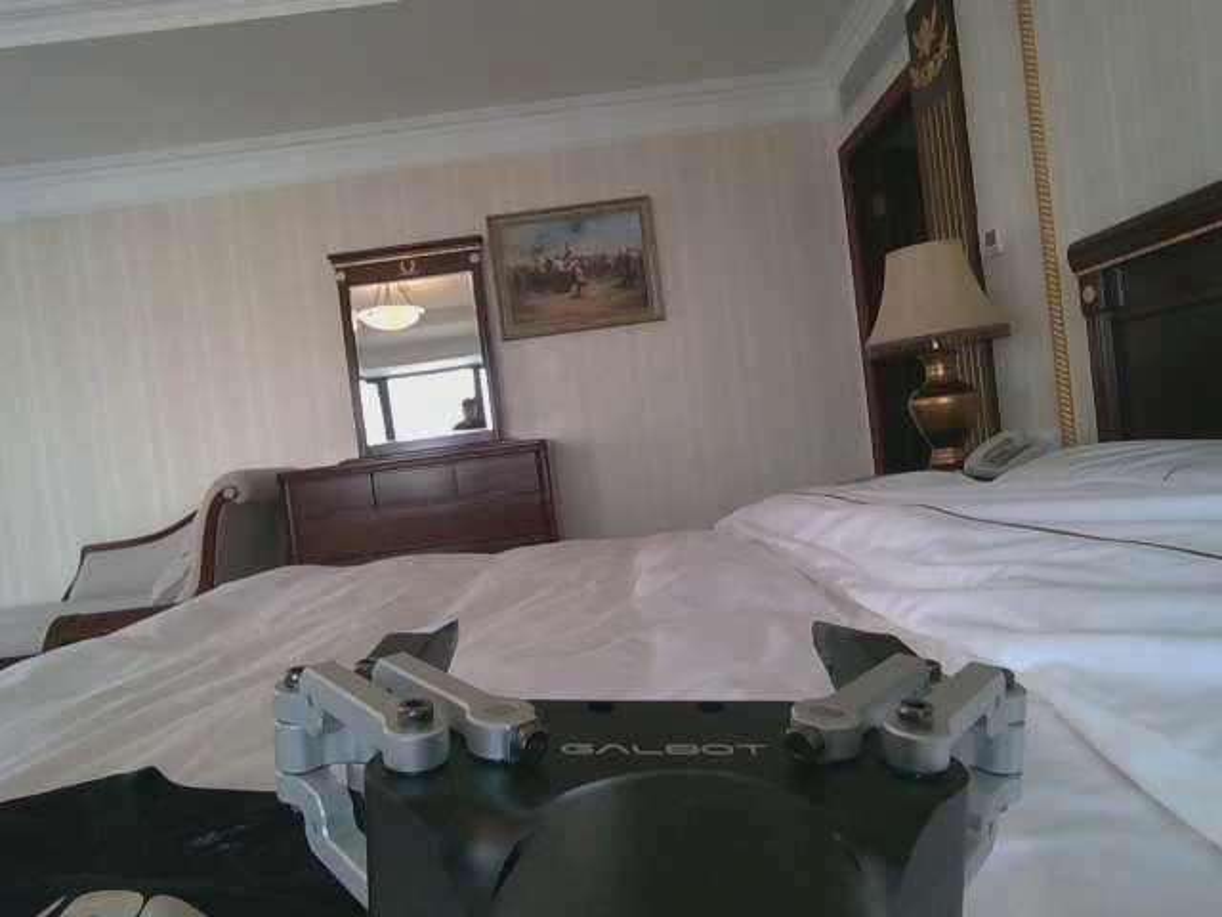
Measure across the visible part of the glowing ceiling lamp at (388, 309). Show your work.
Real span ≈ 22.9 cm
Edge pixels: (367, 325), (408, 296)
Span in the image = sqrt((408 - 367)^2 + (325 - 296)^2) = 50 px
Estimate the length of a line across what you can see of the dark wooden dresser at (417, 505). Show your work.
Real span ≈ 109.5 cm
Edge pixels: (288, 522), (551, 489)
Span in the image = sqrt((551 - 288)^2 + (522 - 489)^2) = 265 px
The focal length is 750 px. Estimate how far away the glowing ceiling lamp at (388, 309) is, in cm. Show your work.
Depth = focal length * real span / span in the image = 750 * 22.9 / 50 = 343.5 cm
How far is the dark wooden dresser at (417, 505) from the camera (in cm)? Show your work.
Depth = focal length * real span / span in the image = 750 * 109.5 / 265 = 309.9 cm
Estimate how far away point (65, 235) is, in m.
3.445
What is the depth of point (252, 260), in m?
3.469
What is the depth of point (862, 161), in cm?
330.6
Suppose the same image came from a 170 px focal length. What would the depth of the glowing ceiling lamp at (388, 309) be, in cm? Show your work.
Depth = focal length * real span / span in the image = 170 * 22.9 / 50 = 77.9 cm
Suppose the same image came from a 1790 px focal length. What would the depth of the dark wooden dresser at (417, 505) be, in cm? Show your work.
Depth = focal length * real span / span in the image = 1790 * 109.5 / 265 = 739.6 cm
